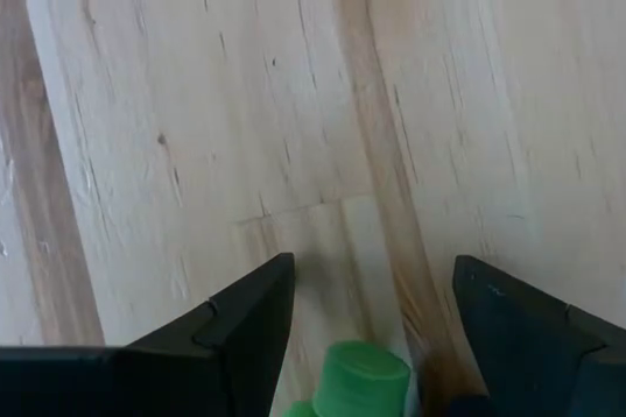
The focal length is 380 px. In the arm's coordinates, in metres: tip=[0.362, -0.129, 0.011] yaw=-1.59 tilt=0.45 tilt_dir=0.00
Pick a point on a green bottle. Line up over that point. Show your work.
Green bottle: pixel (359, 379)
Where the gripper would land: (374, 278)
Gap right in the picture ≈ -0.005 m
Gap up in the picture ≈ -0.024 m
Picture right, in the arm's axes = (cos(yaw), sin(yaw)) = (cos(-1.59), sin(-1.59)) = (-0.019, -1.000)
Picture up, in the arm's axes = (-sin(yaw), cos(yaw)) = (1.000, -0.019)
Move = gap right * picture right + gap up * picture up = -0.005 * (-0.019, -1.000) + (-0.024) * (1.000, -0.019) = (-0.024, 0.005) m
Target = tip + move = (0.362, -0.129) + (-0.024, 0.005) = (0.338, -0.124) m
Distance to move = sqrt((-0.024)^2 + 0.005^2) = 0.025 m
Lined up to begin with (within 0.02 m)? 0.025 >= 0.02, so no
